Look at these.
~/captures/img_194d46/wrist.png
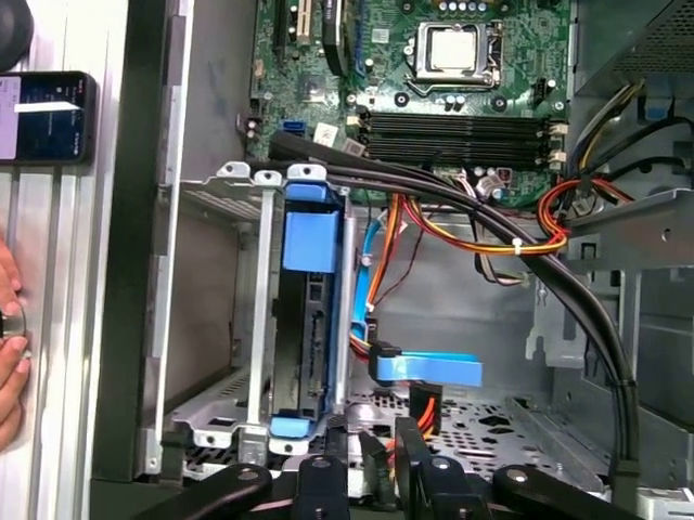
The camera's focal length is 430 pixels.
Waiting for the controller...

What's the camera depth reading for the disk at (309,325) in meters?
0.196 meters

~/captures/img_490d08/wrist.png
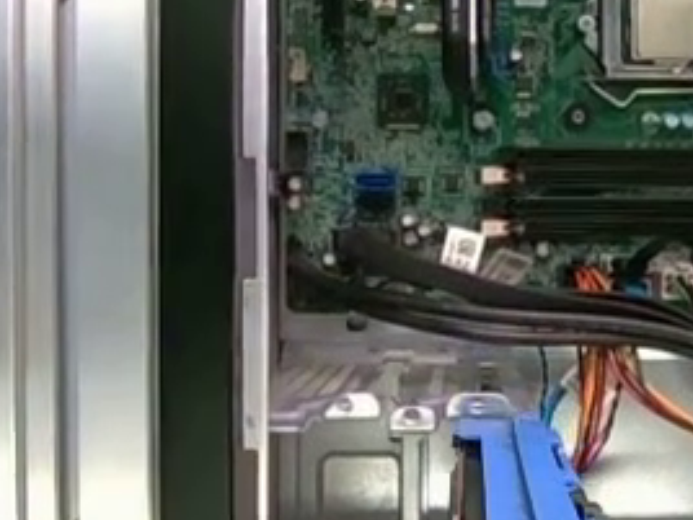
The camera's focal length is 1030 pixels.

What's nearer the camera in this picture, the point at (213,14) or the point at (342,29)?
the point at (213,14)

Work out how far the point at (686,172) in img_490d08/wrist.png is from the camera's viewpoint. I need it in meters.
0.398 meters

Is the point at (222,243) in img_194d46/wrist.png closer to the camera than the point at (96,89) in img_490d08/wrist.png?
yes

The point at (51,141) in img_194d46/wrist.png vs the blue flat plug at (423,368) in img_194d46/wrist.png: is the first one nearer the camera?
no

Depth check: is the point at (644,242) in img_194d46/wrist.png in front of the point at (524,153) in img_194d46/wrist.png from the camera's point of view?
yes

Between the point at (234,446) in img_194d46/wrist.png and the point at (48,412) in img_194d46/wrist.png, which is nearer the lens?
the point at (234,446) in img_194d46/wrist.png

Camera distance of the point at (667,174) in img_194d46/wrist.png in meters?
0.323 meters

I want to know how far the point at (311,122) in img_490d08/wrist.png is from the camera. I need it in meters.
0.419 meters

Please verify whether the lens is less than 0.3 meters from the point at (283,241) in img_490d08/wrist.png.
no

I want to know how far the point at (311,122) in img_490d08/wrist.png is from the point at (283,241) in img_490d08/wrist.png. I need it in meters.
0.050 meters

